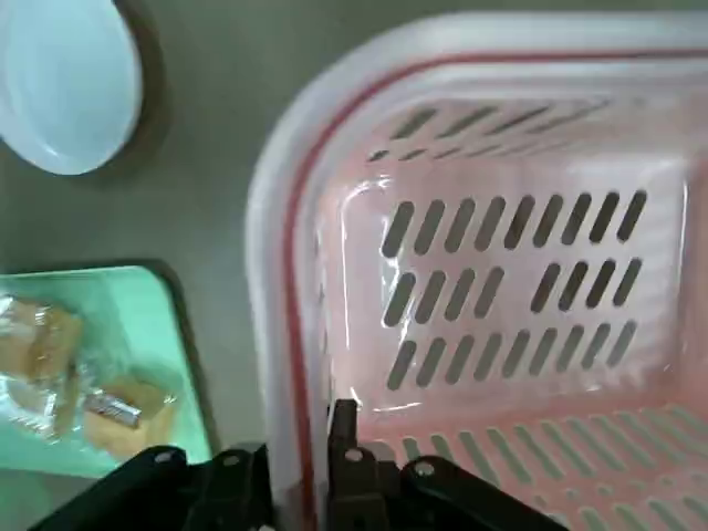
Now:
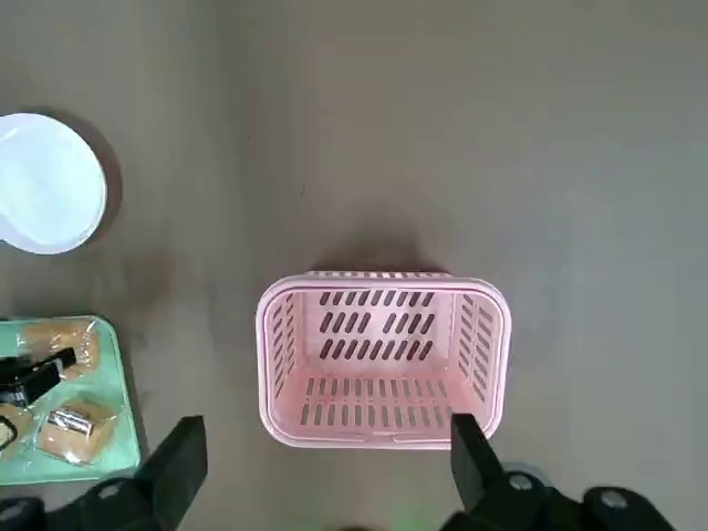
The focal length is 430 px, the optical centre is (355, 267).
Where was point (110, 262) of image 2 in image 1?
[154, 185]
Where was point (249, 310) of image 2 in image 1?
hidden
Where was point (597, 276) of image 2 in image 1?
out of view
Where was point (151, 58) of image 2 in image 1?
out of view
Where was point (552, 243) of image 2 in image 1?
out of view
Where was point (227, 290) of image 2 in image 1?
hidden
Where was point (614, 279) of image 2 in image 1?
out of view
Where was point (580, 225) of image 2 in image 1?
out of view
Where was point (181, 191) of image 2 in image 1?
[246, 57]
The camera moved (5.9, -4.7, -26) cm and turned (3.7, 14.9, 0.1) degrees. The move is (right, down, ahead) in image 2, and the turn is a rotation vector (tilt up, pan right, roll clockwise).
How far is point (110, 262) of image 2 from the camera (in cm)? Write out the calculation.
Same point in image 1: (154, 185)
Lens distortion: small
Without the rotation = (154, 185) rotated by (-3.7, -14.9, -0.1) degrees = (-2, 202)
Shift in x = -2 - 110 = -112 px
Pixels from centre = -2 - 355 = -357 px
Depth = (focal length * move right - pixels from centre * move ahead) / shift = (430 * 5.9 - (-357) * (-26)) / (-112) = (2537 - 9282) / (-112) = -6745 / (-112) = 60.2 cm
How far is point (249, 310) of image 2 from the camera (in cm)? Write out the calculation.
Same point in image 1: hidden, so can't triangulate
Depth by eye ~ 61.9 cm
